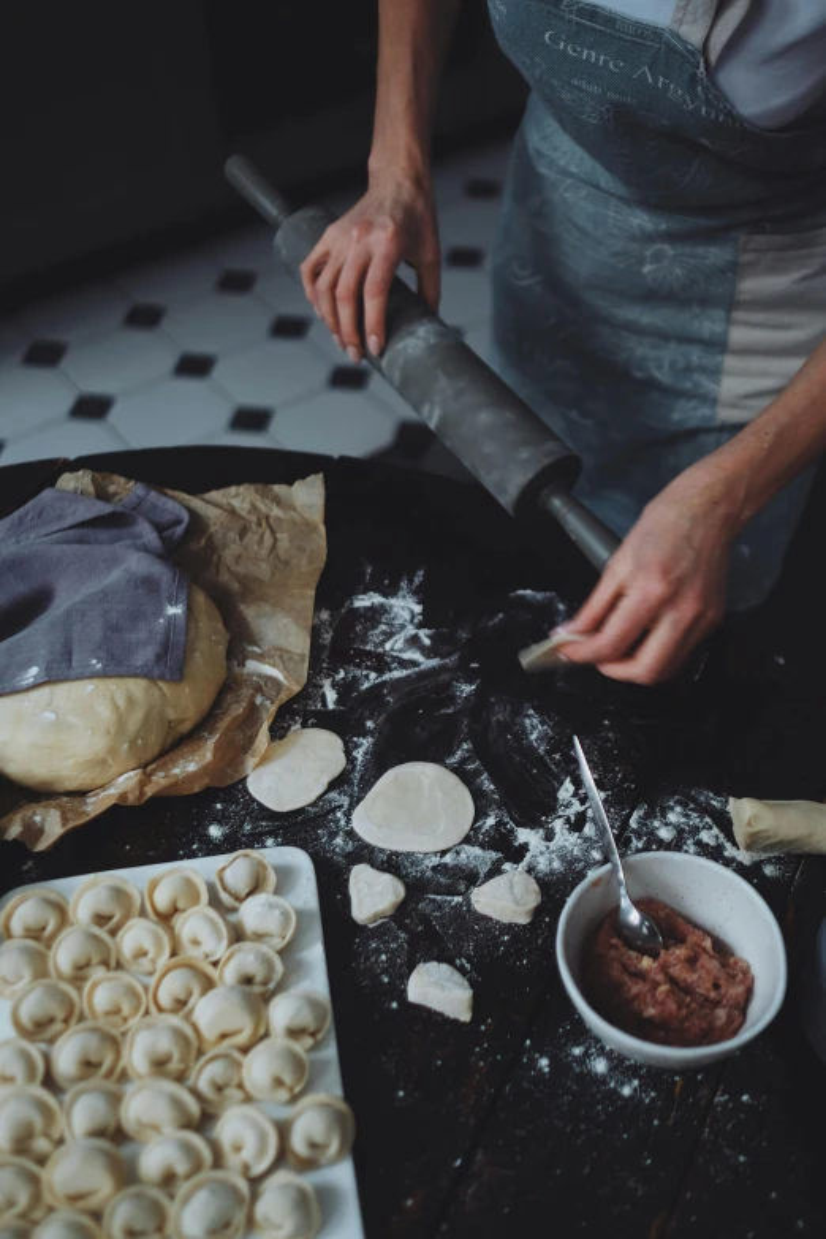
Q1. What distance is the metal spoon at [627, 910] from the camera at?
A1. ~1049 millimetres.

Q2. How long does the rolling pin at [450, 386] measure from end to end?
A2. ~365 millimetres.

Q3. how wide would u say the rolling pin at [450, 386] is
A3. ~54 millimetres.

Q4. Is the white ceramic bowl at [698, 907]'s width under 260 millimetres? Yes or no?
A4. Yes.

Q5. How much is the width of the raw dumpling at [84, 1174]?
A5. ~47 millimetres.

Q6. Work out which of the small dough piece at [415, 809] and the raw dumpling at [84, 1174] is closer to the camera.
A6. The raw dumpling.

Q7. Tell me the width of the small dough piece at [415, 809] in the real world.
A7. ~82 millimetres.

